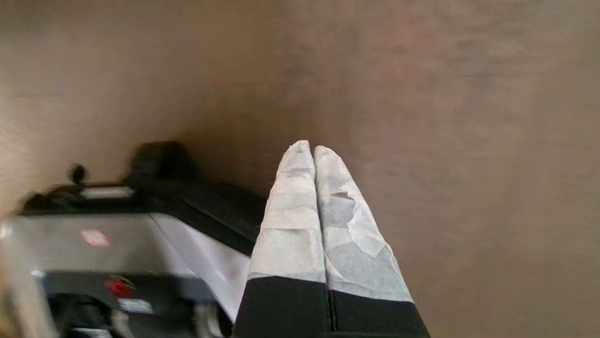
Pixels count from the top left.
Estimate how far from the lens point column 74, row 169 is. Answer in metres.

0.680

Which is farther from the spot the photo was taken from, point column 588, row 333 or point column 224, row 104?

point column 588, row 333

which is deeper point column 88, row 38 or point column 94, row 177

point column 94, row 177

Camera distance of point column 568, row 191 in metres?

0.645

